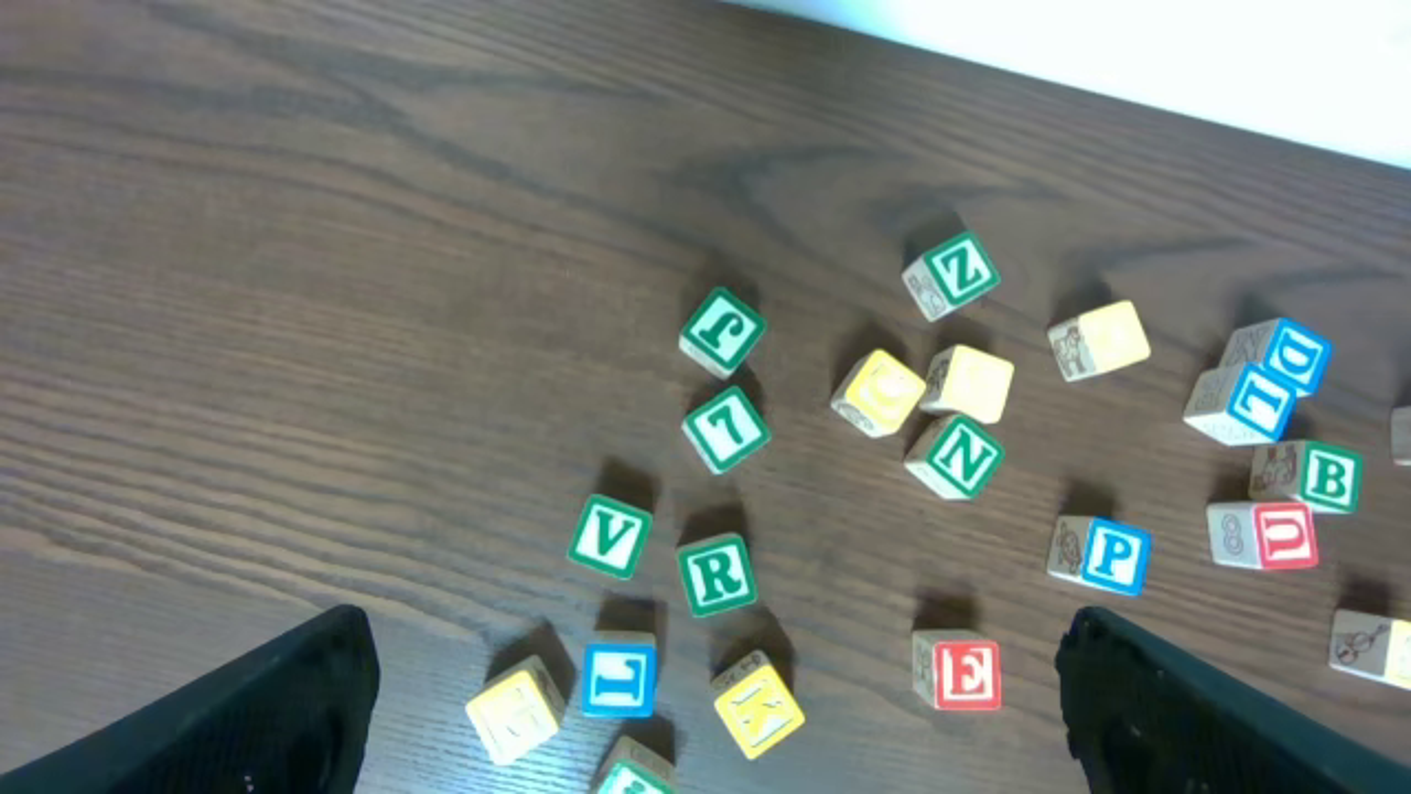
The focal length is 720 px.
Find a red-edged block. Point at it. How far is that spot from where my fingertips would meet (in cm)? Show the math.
Where the fingertips would meet: pixel (703, 650), depth ≈ 9.5 cm
Red-edged block: pixel (1286, 537), depth ≈ 34.0 cm
Ahead = object depth − fingertip depth = 34.0 − 9.5 = 24.5 cm
Right of the fingertips ≈ 27.8 cm
Down from the fingertips ≈ 3.3 cm
Distance = √(ahead² + right² + down²) = √(24.5² + 27.8² + 3.3²) = 37.2 cm
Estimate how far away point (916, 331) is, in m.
0.373
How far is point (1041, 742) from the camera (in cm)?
34.9
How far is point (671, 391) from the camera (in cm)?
35.9
